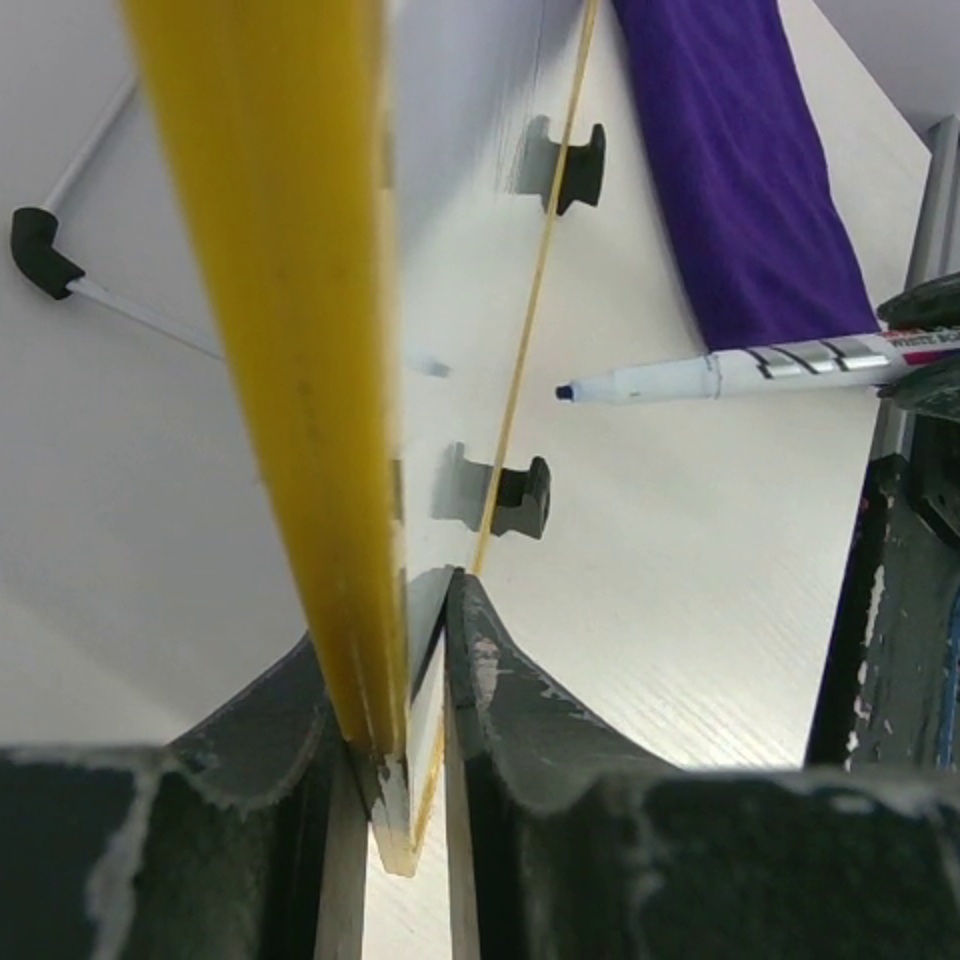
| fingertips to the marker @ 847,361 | 9.9 cm |
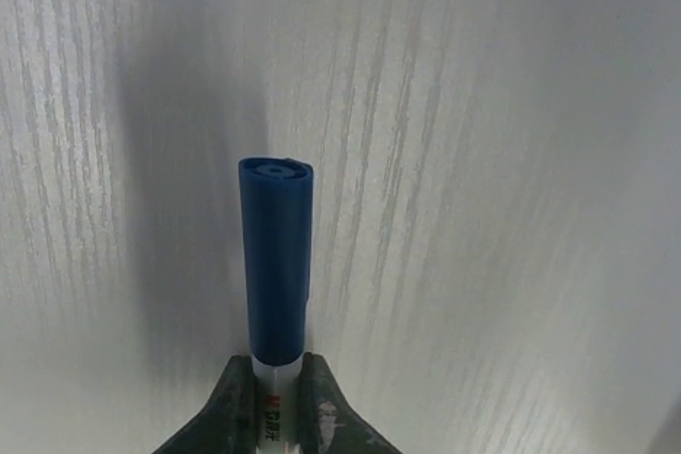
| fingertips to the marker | 6.5 cm |
